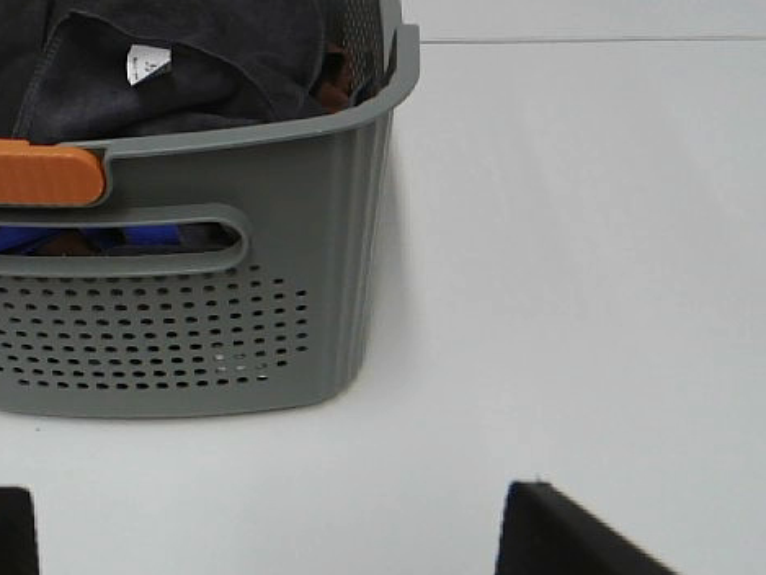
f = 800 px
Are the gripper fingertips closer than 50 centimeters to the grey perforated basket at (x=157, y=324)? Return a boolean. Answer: true
